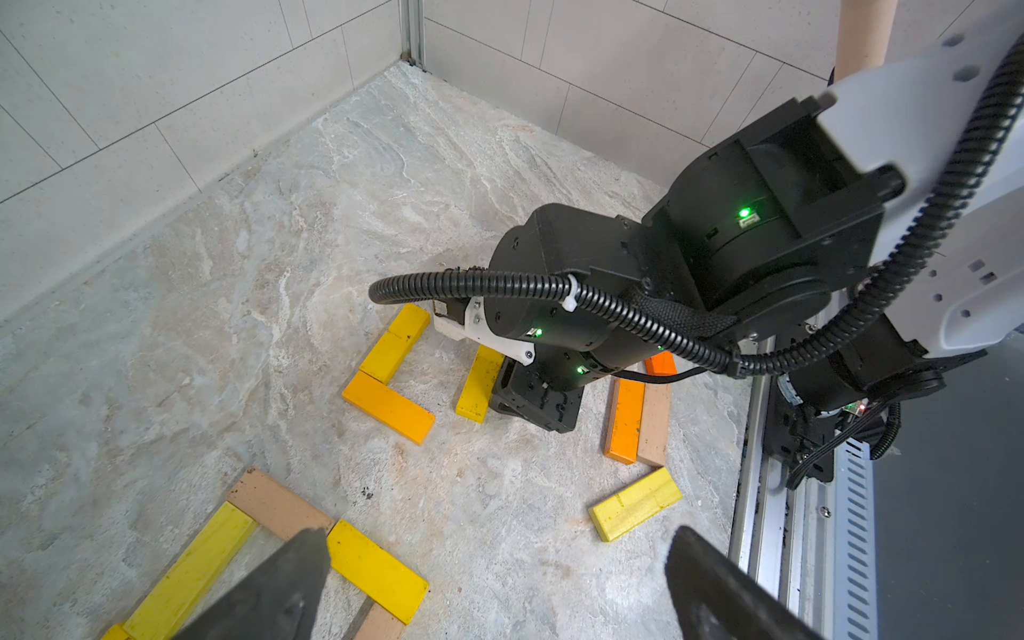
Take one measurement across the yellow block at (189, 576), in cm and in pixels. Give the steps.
Real size ≈ 3.2 cm
Edges: (174, 563), (207, 591)
Apparent size = √((207 - 174)² + (591 - 563)²) = 43 px
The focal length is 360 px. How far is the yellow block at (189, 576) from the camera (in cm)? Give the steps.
Distance from the camera = focal length · real size / apparent size = 360 · 3.2 / 43 = 26.8 cm
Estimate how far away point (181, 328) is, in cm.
36.4
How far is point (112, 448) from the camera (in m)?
0.307
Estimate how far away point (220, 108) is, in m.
0.445
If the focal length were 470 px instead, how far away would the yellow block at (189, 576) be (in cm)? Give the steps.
Distance from the camera = focal length · real size / apparent size = 470 · 3.2 / 43 = 35.0 cm
